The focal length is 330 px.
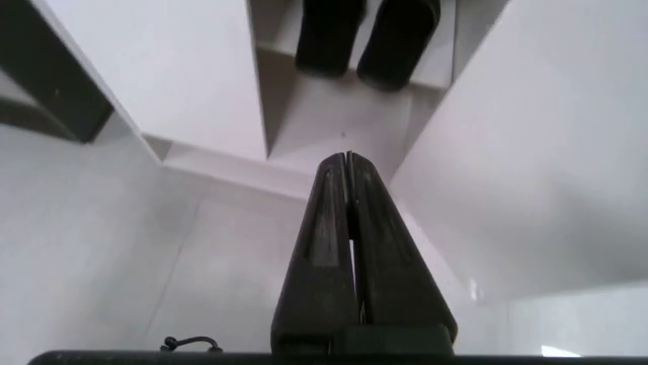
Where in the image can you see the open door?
(536, 152)

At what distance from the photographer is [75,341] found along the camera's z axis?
61.2cm

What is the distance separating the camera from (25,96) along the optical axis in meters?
0.632

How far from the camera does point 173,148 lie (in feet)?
2.498
